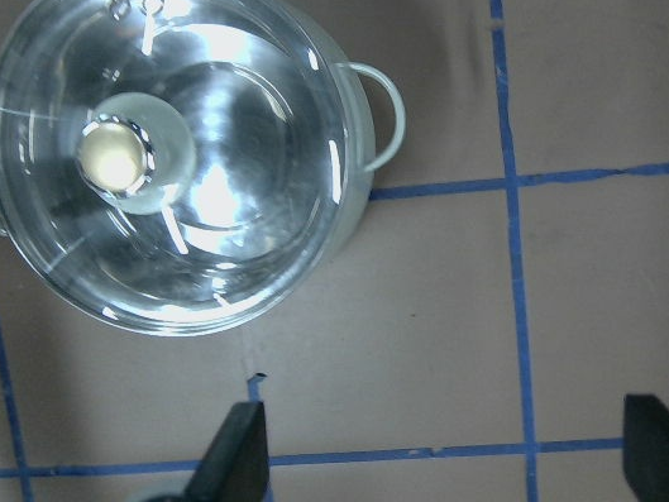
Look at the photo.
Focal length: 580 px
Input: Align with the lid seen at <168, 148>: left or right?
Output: left
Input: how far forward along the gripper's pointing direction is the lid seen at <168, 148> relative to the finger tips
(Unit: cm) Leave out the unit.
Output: 18
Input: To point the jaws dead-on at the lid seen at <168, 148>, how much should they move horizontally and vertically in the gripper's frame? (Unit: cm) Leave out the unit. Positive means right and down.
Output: -14, -7
